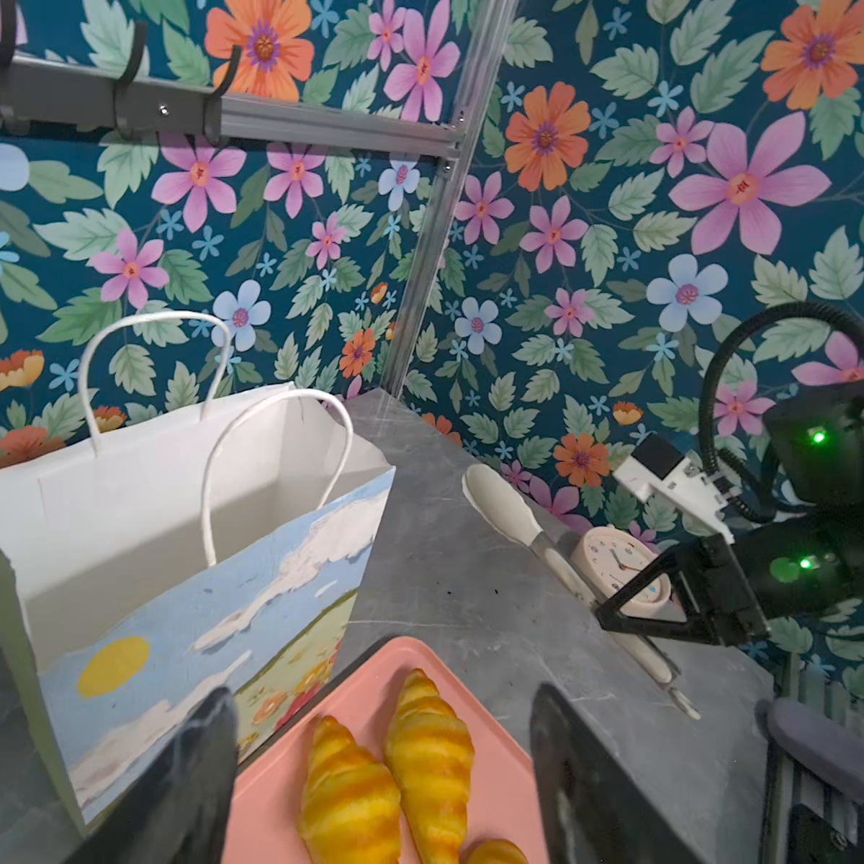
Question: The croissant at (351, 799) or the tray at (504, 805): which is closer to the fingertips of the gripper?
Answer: The croissant.

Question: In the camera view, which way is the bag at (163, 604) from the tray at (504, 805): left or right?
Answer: Left.

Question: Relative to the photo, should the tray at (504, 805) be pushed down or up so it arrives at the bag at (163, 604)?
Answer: Up.

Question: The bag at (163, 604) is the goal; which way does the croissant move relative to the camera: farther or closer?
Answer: Closer.

